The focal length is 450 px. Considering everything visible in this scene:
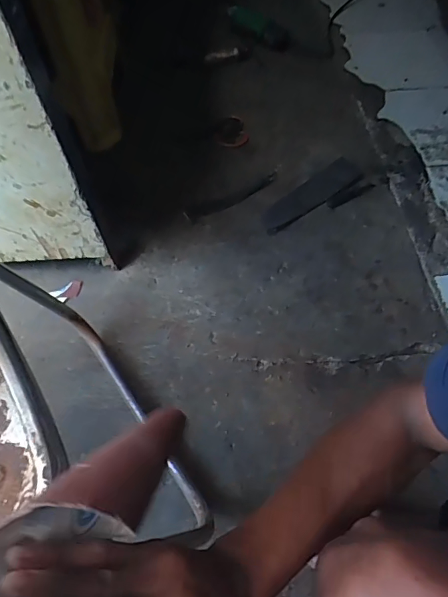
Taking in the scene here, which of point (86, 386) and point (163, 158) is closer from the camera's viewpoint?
point (86, 386)

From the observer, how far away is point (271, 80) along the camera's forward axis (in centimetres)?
122.1

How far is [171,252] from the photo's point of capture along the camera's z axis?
0.912 meters

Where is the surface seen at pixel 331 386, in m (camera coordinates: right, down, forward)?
(0.183, 0.149, 0.768)

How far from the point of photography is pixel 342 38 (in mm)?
1437

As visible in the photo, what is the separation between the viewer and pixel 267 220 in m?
0.952

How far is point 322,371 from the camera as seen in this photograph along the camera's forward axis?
780mm

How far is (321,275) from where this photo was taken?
868 millimetres

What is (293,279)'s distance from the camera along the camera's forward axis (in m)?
0.860

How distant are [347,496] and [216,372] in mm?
407

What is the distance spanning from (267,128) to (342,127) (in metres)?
0.193

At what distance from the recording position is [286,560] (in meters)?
0.342

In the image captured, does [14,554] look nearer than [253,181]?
Yes

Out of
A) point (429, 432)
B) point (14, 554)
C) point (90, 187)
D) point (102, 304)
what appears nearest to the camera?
point (14, 554)

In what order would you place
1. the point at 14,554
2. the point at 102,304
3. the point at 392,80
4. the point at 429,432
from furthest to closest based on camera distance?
the point at 392,80, the point at 102,304, the point at 429,432, the point at 14,554

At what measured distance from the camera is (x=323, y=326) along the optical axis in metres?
0.821

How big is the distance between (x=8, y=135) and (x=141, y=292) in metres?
0.356

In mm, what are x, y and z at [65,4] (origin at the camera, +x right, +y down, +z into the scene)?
(-289, -537, 824)

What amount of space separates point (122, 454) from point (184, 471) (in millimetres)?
391

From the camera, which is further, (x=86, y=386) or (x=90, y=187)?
(x=90, y=187)

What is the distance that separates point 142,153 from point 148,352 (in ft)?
1.459

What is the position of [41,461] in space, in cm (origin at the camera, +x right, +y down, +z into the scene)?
(-12.2, 10.9, 30.2)

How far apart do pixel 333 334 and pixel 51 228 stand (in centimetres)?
52.2
